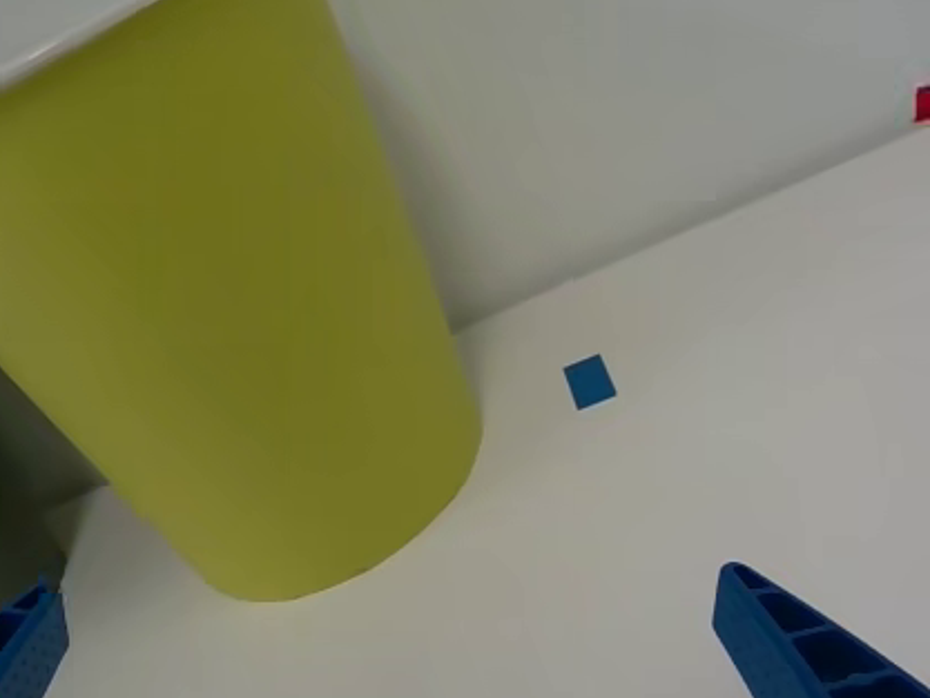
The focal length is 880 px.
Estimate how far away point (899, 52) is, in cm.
45.4
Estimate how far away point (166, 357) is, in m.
0.30
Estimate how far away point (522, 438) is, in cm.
39.4
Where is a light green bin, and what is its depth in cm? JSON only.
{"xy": [219, 302], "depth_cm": 29.4}
